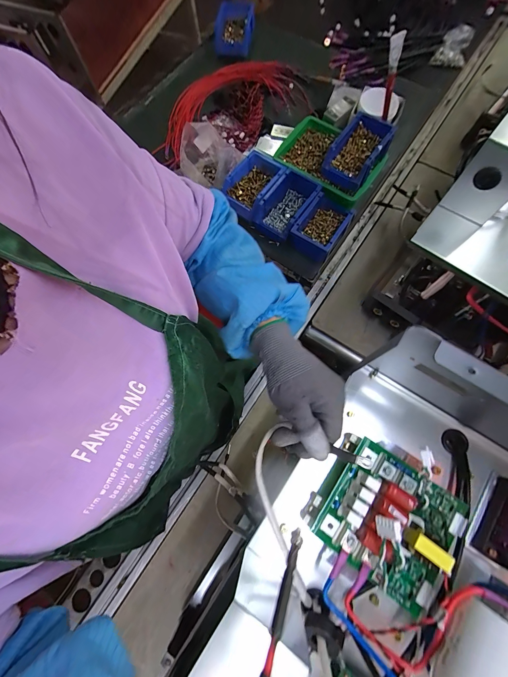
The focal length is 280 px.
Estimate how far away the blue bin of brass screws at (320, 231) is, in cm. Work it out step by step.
Endpoints: (336, 203), (302, 254)
Actual size ≈ 15.3 cm
Apparent size = √((336 − 302)² + (254 − 203)²) = 61 px
Depth = focal length × actual size ÷ apparent size = 280 × 15.3 ÷ 61 = 70.2 cm
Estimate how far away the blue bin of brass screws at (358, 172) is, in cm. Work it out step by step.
Endpoints: (380, 120), (331, 184)
Actual size ≈ 19.7 cm
Apparent size = √((380 − 331)² + (184 − 120)²) = 81 px
Depth = focal length × actual size ÷ apparent size = 280 × 19.7 ÷ 81 = 68.1 cm
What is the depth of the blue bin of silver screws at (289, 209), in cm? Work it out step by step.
Endpoints: (303, 176), (262, 234)
Actual size ≈ 18.1 cm
Apparent size = √((303 − 262)² + (234 − 176)²) = 71 px
Depth = focal length × actual size ÷ apparent size = 280 × 18.1 ÷ 71 = 71.4 cm
